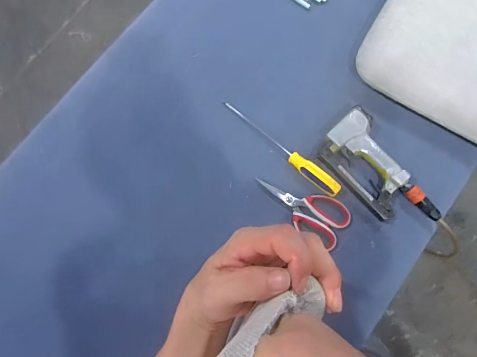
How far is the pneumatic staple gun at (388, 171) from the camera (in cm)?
65.8
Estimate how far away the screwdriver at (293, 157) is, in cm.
67.9
